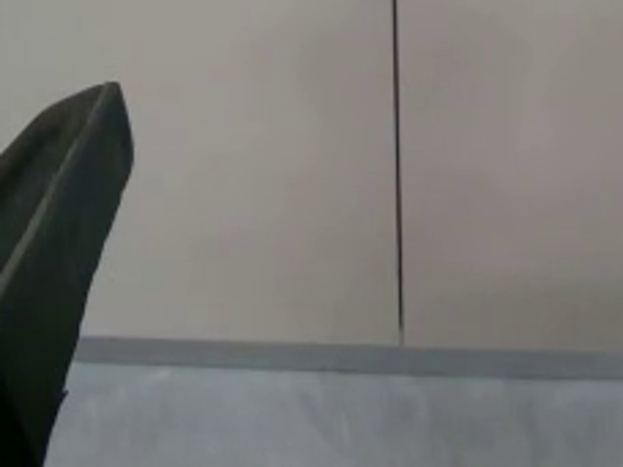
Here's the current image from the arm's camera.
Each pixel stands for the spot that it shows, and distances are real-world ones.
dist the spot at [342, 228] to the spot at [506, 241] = 0.134 metres
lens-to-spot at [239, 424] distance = 0.931 metres
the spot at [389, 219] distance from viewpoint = 0.710 metres
